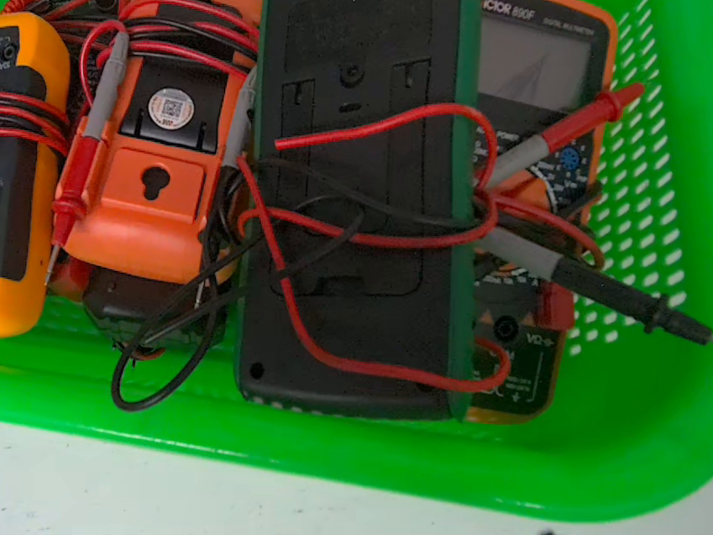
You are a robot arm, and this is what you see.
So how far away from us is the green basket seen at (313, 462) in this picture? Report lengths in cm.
Roughly 18.2 cm
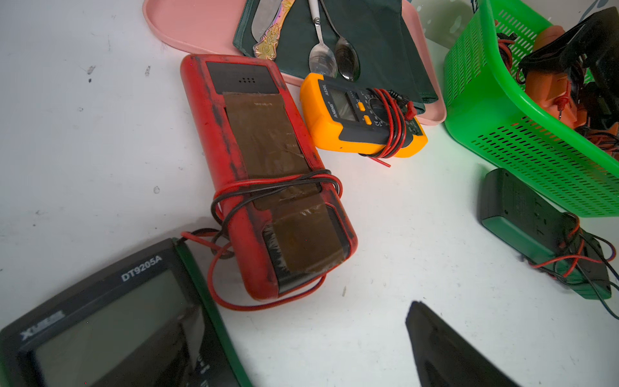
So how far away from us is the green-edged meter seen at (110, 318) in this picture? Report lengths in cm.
Roughly 11.3 cm
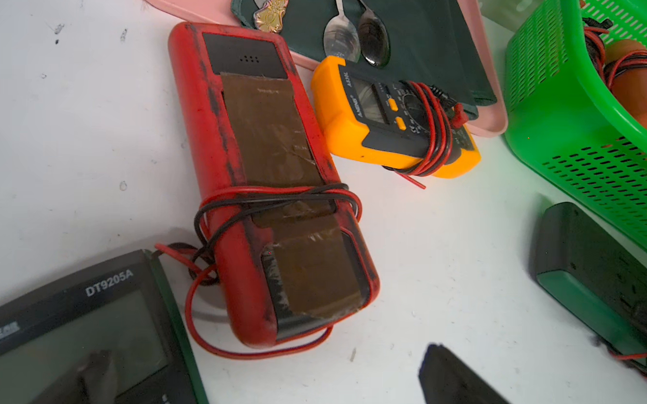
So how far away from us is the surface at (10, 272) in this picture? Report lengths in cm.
Roughly 13.6 cm
